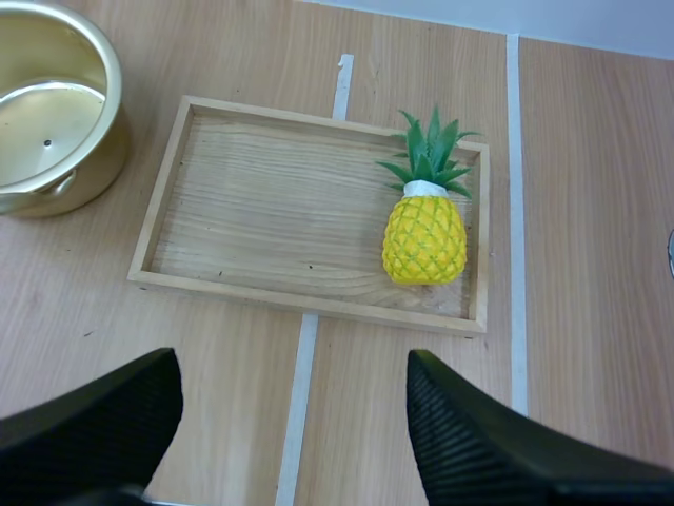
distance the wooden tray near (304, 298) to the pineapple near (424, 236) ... 9.5 cm
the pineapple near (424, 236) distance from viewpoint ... 27.0 cm
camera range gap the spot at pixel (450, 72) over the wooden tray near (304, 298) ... 9.8 cm
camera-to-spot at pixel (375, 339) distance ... 31.2 cm
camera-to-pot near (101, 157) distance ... 29.3 cm
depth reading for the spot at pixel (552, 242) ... 34.8 cm
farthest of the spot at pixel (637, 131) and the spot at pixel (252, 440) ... The spot at pixel (637, 131)
